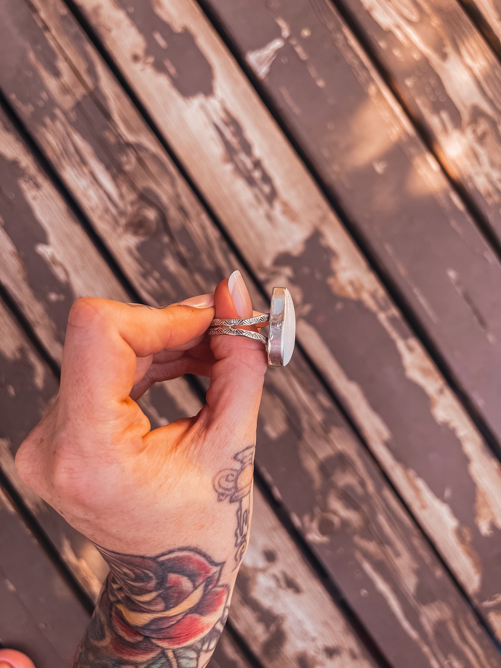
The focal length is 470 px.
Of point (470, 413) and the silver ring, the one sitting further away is point (470, 413).
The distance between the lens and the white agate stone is 6 inches.
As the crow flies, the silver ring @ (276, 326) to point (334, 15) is 6 inches.
